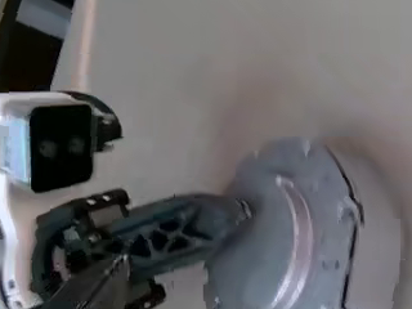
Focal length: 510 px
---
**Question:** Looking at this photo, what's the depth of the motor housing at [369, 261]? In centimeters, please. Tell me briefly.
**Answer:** 17.4 centimeters from the camera.

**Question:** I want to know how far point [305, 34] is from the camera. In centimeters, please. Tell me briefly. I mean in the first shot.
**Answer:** Approximately 28.1 centimeters.

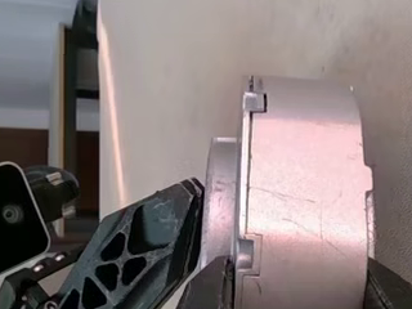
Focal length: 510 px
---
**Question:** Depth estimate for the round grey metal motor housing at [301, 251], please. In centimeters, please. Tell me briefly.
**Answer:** 8.7 centimeters.

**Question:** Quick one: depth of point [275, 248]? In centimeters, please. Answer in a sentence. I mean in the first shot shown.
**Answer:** Its depth is about 19.3 centimeters.

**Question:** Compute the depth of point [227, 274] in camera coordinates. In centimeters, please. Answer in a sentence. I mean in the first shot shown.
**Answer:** The depth is 21.5 centimeters.

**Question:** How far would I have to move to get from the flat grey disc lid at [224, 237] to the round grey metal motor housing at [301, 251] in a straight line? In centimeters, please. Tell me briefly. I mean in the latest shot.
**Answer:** About 1.8 centimeters apart.

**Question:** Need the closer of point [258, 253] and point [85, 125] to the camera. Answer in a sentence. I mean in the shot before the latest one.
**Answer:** It's point [258, 253].

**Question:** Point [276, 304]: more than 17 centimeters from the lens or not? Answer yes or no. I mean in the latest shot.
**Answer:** no

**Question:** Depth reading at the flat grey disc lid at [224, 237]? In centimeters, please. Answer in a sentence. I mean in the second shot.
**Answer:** It's roughly 9.9 centimeters from the lens.

